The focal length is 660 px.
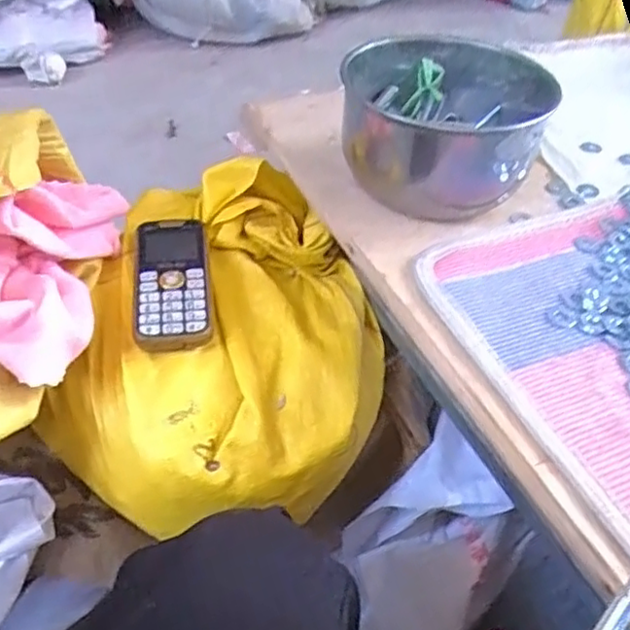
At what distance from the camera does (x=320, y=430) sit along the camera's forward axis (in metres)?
0.483

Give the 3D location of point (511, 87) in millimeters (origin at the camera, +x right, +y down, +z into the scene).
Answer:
(172, -200, 571)

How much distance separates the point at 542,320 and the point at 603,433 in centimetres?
9.4

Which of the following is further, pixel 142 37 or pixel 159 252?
pixel 142 37

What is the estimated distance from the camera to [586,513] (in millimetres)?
345

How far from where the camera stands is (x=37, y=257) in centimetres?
49.0

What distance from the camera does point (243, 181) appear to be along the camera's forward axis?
0.587 metres

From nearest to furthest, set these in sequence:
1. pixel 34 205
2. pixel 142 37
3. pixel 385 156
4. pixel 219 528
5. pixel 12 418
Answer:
1. pixel 219 528
2. pixel 12 418
3. pixel 34 205
4. pixel 385 156
5. pixel 142 37

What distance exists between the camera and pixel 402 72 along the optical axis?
1.937ft

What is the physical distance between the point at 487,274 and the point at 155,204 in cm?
30.5

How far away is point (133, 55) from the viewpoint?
6.345 feet

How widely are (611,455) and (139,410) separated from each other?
1.028ft

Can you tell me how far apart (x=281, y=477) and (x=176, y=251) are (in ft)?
0.675

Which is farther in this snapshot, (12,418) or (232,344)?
(232,344)

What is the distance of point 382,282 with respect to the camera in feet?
1.548

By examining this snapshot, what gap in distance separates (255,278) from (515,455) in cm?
27.5

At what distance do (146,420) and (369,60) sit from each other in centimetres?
34.6

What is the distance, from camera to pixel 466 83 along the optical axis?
0.571 meters

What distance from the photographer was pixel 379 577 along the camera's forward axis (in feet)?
1.982

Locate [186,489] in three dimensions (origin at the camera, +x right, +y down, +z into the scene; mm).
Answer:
(-90, 122, 462)

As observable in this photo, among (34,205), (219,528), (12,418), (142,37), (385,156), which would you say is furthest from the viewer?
(142,37)

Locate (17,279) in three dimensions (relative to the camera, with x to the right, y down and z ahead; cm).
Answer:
(-22.1, -2.6, 48.8)

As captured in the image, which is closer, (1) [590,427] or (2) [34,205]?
(1) [590,427]
